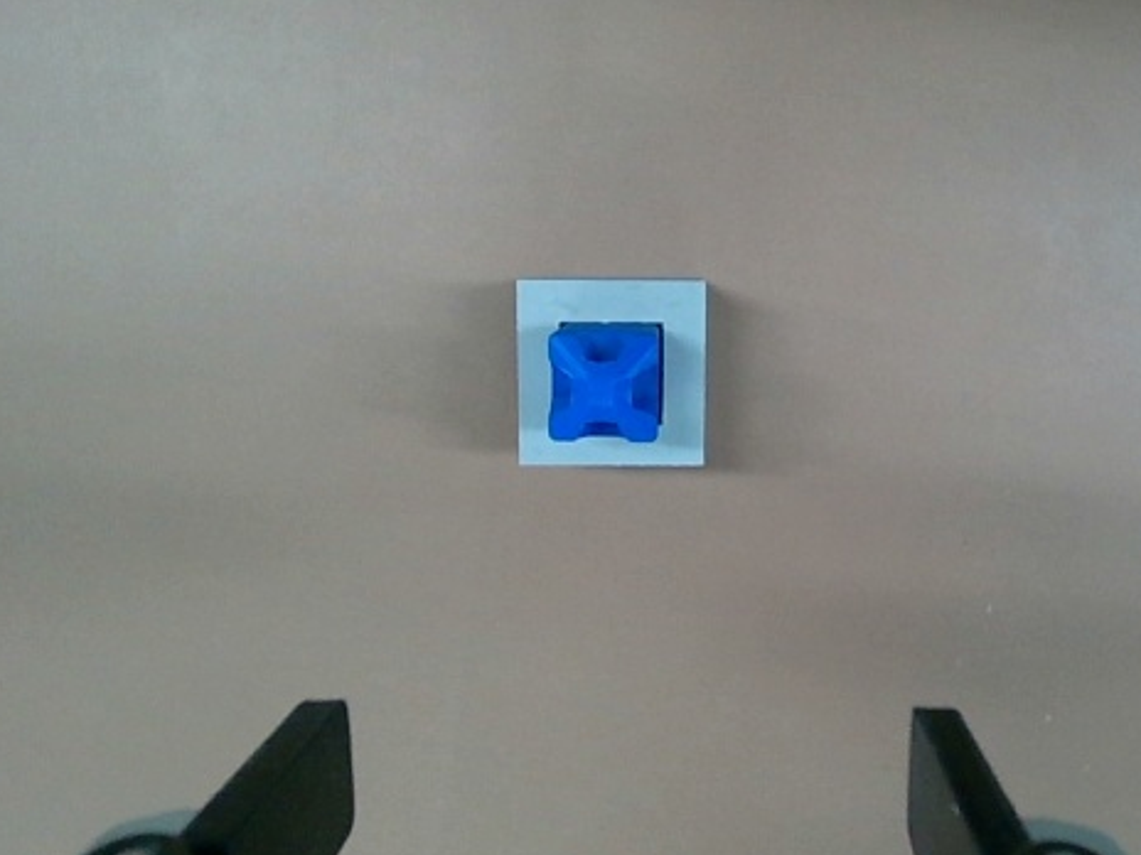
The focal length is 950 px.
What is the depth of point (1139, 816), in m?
0.59
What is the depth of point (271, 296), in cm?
52.2
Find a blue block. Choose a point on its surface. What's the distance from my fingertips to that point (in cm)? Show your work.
Where the fingertips would meet: at (647, 705), depth ≈ 15.5 cm
Blue block: at (606, 364), depth ≈ 38.7 cm
Ahead = object depth − fingertip depth = 38.7 − 15.5 = 23.2 cm
Right of the fingertips ≈ -3.1 cm
Down from the fingertips ≈ -5.9 cm
Distance = √(ahead² + right² + down²) = √(23.2² + (-3.1)² + (-5.9)²) = 24.1 cm
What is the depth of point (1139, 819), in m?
0.59
